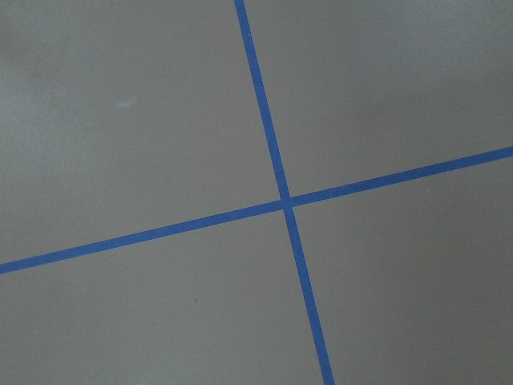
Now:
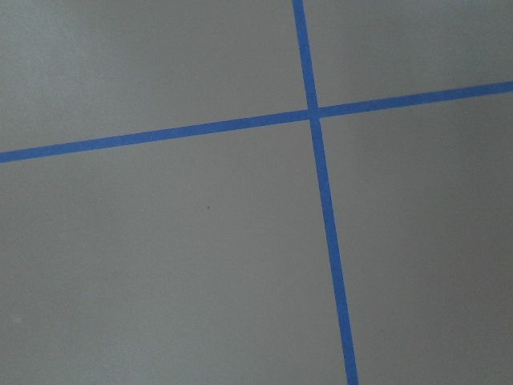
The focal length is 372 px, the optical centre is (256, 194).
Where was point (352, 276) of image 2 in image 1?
[337, 354]
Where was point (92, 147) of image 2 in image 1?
[85, 252]
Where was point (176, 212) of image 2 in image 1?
[168, 306]
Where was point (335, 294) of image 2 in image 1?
[323, 373]
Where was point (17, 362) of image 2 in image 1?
out of view
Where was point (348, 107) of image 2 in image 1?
[318, 195]
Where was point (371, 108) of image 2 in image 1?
[339, 194]
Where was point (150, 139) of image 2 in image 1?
[138, 240]
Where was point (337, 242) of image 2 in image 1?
[320, 323]
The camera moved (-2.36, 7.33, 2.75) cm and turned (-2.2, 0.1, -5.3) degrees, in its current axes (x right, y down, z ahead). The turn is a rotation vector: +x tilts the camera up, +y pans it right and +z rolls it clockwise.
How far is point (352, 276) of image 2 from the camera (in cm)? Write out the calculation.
In image 1: (337, 354)
Lens distortion: small
Without the rotation = (337, 354) rotated by (2.2, -0.1, 5.3) degrees = (321, 344)
Disparity in y = 344 − 276 = 68 px
Pixels from centre = 344 − 194 = 150 px
Depth = (focal length × move down − pixels from centre × move ahead) ÷ disparity = (372 × 7.33 − 150 × 2.75) ÷ 68 = (2726.76 − 412.5) ÷ 68 = 2314.26 ÷ 68 = 34.0 cm
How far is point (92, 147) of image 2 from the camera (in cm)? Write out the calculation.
In image 1: (85, 252)
Lens distortion: small
Without the rotation = (85, 252) rotated by (2.2, -0.1, 5.3) degrees = (81, 222)
Disparity in y = 222 − 147 = 75 px
Pixels from centre = 222 − 194 = 28 px
Depth = (focal length × move down − pixels from centre × move ahead) ÷ disparity = (372 × 7.33 − 28 × 2.75) ÷ 75 = (2726.76 − 77) ÷ 75 = 2649.76 ÷ 75 = 35.3 cm
